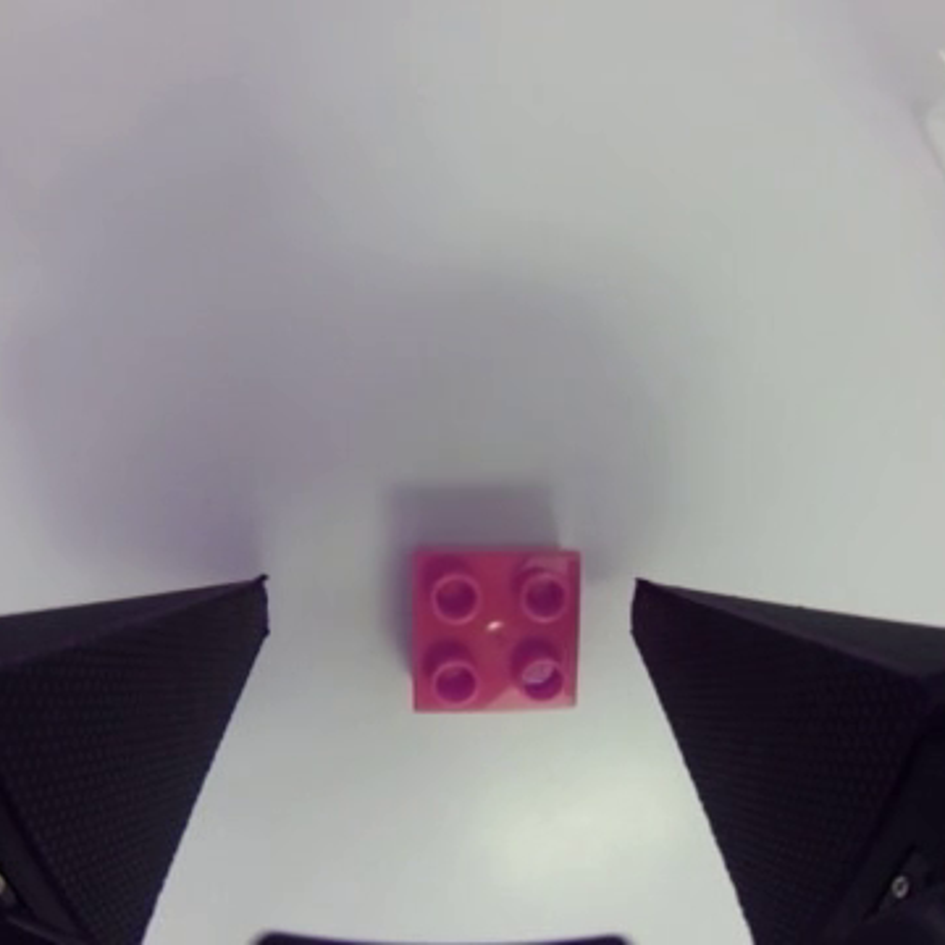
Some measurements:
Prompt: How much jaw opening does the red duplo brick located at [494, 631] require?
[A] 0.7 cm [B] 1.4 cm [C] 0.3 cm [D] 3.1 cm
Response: D

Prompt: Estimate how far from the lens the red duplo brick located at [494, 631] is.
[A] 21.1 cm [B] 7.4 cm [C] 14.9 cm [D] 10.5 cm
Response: D

